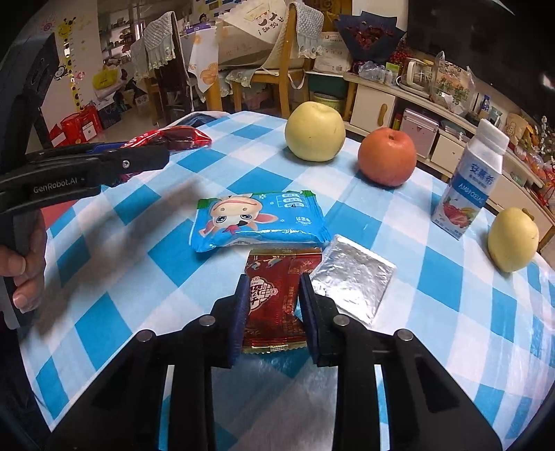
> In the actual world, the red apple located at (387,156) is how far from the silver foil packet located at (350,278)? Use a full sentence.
The 3D distance between the red apple located at (387,156) and the silver foil packet located at (350,278) comes to 14.9 cm.
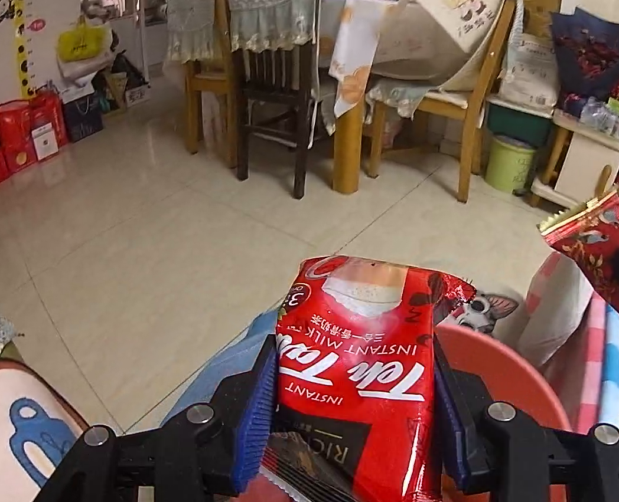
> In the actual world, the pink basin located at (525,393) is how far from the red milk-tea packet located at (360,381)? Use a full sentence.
The 3D distance between the pink basin located at (525,393) and the red milk-tea packet located at (360,381) comes to 20.5 cm.
